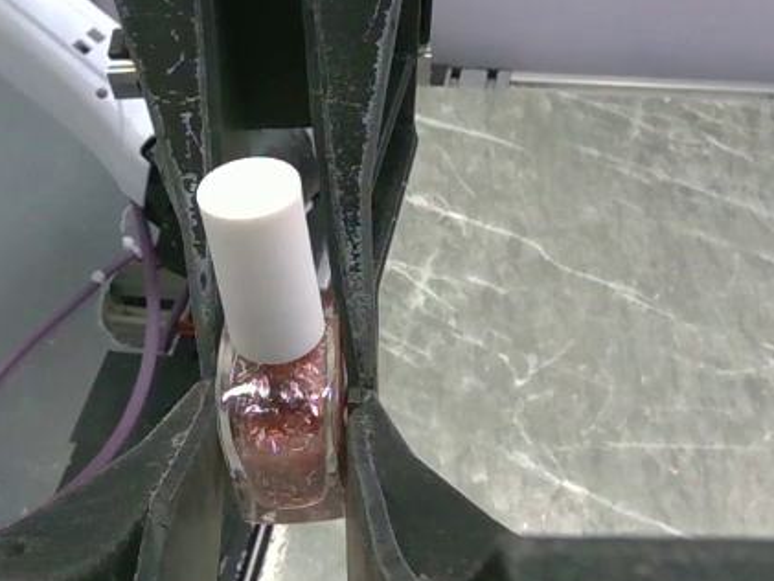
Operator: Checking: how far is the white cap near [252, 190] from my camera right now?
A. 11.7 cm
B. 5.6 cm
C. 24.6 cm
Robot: A
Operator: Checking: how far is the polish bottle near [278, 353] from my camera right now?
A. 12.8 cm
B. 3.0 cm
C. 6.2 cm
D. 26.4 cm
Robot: A
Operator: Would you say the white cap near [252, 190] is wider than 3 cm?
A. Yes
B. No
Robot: B
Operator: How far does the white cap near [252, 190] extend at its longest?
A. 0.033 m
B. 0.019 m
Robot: A
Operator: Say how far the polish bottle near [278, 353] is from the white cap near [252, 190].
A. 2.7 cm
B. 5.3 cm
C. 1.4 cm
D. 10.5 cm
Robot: A
